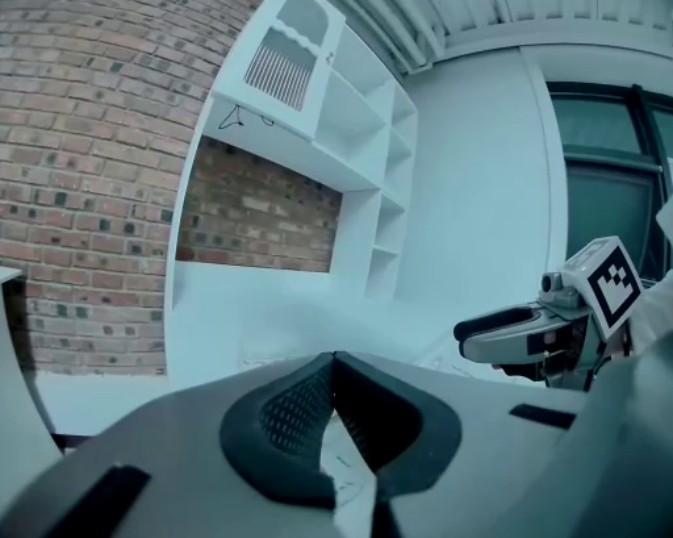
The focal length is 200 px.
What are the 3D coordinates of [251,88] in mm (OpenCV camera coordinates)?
(-205, -441, 355)

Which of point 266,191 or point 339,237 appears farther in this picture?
point 339,237

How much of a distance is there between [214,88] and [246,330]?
1.789ft

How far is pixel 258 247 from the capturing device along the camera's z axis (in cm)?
79.7

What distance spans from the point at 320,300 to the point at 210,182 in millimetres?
607

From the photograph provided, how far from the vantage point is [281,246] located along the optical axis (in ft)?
2.884

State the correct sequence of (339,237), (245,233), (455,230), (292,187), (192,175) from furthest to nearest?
(455,230), (339,237), (292,187), (245,233), (192,175)

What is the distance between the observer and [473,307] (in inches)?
40.33

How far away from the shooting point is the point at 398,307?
0.922m

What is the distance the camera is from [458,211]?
1.106 meters

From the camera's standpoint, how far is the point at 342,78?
553 mm

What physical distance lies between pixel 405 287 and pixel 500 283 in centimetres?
57.8

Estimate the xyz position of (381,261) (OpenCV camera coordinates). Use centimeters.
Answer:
(25.8, -4.4, 111.4)

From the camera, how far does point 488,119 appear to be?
94.3 cm

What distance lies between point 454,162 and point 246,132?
1.267 meters

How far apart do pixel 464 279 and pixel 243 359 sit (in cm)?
122.3

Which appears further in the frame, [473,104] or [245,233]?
[473,104]

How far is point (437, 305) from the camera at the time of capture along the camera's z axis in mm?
1162

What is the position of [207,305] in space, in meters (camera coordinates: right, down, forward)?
(-0.331, 0.098, 0.451)

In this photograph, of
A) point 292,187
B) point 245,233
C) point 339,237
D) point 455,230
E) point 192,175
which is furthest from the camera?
point 455,230

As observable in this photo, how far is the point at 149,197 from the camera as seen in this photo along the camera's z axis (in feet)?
1.544

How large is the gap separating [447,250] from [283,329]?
1.101 meters
